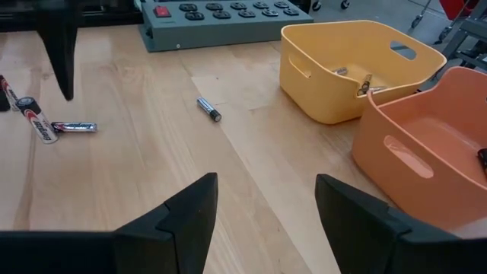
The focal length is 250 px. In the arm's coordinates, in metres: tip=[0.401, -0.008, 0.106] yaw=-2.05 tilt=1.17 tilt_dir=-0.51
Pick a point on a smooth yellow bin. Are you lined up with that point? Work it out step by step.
Smooth yellow bin: at (323, 46)
Where the gripper would land if it went straight down: (250, 269)
Error right in the image ≈ 0.116 m
Error up in the image ≈ 0.310 m
Image right, in the arm's axes = (cos(yaw), sin(yaw)) = (cos(-2.05), sin(-2.05)) = (-0.461, -0.887)
Image up, in the arm's axes = (-sin(yaw), cos(yaw)) = (0.887, -0.461)
Move = error right * image right + error up * image up = 0.116 * (-0.461, -0.887) + 0.310 * (0.887, -0.461) = (0.221, -0.246) m
Target = tip + move = (0.401, -0.008) + (0.221, -0.246) = (0.622, -0.254) m
Distance to move = sqrt(0.221^2 + (-0.246)^2) = 0.331 m
Lined up (within 0.02 m)? 0.331 >= 0.02, so no
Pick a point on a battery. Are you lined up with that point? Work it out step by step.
Battery: at (27, 106)
Where the gripper would land if it went straight down: (250, 269)
Error right in the image ≈ -0.200 m
Error up in the image ≈ 0.109 m
Image right, in the arm's axes = (cos(yaw), sin(yaw)) = (cos(-2.05), sin(-2.05)) = (-0.461, -0.887)
Image up, in the arm's axes = (-sin(yaw), cos(yaw)) = (0.887, -0.461)
Move = error right * image right + error up * image up = -0.200 * (-0.461, -0.887) + 0.109 * (0.887, -0.461) = (0.189, 0.127) m
Target = tip + move = (0.401, -0.008) + (0.189, 0.127) = (0.590, 0.119) m
Distance to move = sqrt(0.189^2 + 0.127^2) = 0.228 m
Lined up (within 0.02 m)? 0.228 >= 0.02, so no
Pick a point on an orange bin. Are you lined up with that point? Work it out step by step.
Orange bin: at (438, 128)
Where the gripper would land if it went straight down: (250, 269)
Error right in the image ≈ 0.261 m
Error up in the image ≈ 0.185 m
Image right, in the arm's axes = (cos(yaw), sin(yaw)) = (cos(-2.05), sin(-2.05)) = (-0.461, -0.887)
Image up, in the arm's axes = (-sin(yaw), cos(yaw)) = (0.887, -0.461)
Move = error right * image right + error up * image up = 0.261 * (-0.461, -0.887) + 0.185 * (0.887, -0.461) = (0.044, -0.317) m
Target = tip + move = (0.401, -0.008) + (0.044, -0.317) = (0.445, -0.325) m
Distance to move = sqrt(0.044^2 + (-0.317)^2) = 0.320 m
Lined up (within 0.02 m)? 0.320 >= 0.02, so no
